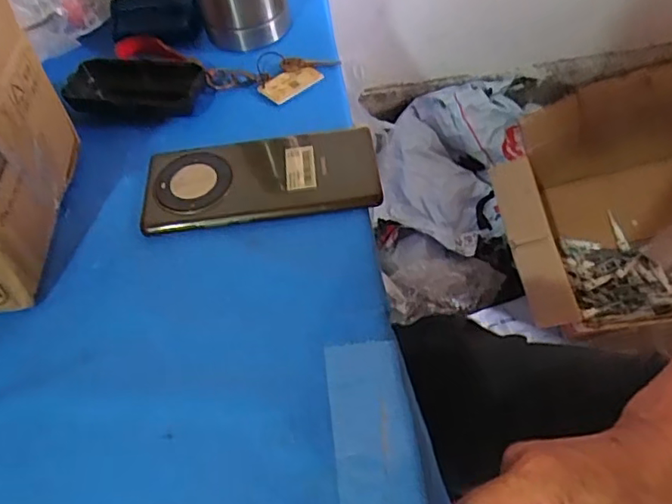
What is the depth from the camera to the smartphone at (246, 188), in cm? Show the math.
Edges: (144, 195), (378, 166)
True size parallel to the image plane ≈ 16.8 cm
Size in pixels = √((378 - 144)² + (195 - 166)²) = 236 px
Focal length ≈ 570 px
Depth = focal length × true size / size in pixels = 570 × 16.8 / 236 = 40.6 cm
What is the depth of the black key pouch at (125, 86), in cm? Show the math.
Edges: (61, 90), (205, 89)
True size parallel to the image plane ≈ 11.9 cm
Size in pixels = √((205 - 61)² + (90 - 89)²) = 144 px
Depth = focal length × true size / size in pixels = 570 × 11.9 / 144 = 47.1 cm
